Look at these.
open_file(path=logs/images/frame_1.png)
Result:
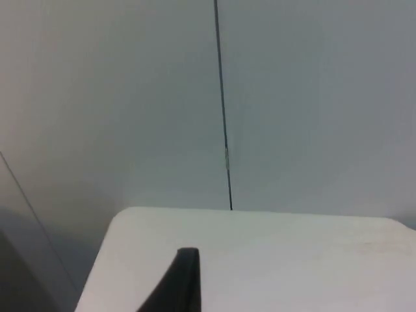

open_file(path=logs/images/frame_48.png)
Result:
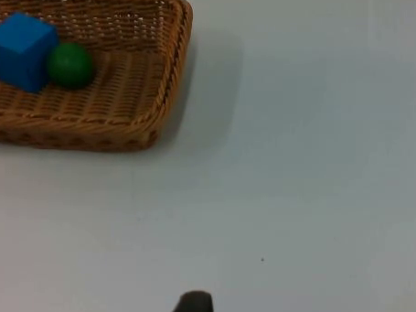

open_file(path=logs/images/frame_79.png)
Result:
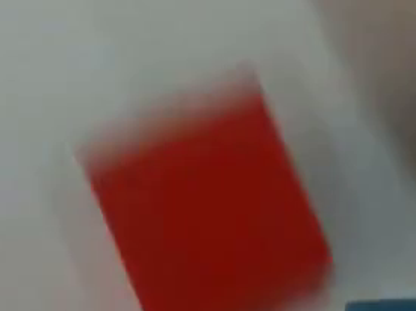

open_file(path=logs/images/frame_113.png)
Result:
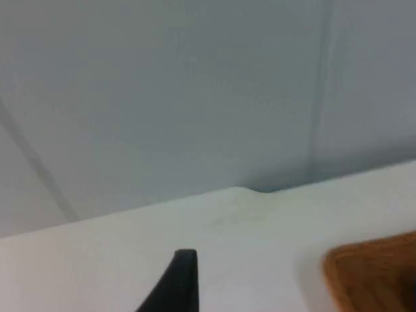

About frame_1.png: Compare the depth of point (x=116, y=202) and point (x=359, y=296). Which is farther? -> point (x=116, y=202)
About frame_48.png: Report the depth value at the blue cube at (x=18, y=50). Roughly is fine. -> 54 centimeters
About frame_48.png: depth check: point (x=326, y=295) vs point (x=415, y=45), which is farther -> point (x=415, y=45)
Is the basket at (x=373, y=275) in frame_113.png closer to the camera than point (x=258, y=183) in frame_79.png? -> no
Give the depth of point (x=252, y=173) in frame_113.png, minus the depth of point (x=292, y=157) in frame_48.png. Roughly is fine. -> 16 centimeters
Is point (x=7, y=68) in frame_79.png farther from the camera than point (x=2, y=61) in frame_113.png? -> no
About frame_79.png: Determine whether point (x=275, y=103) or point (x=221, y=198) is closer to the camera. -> point (x=221, y=198)
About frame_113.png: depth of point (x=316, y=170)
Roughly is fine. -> 71 centimeters
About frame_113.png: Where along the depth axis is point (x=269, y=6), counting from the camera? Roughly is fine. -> 46 centimeters
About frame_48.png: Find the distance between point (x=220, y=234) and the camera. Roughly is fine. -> 46 centimeters
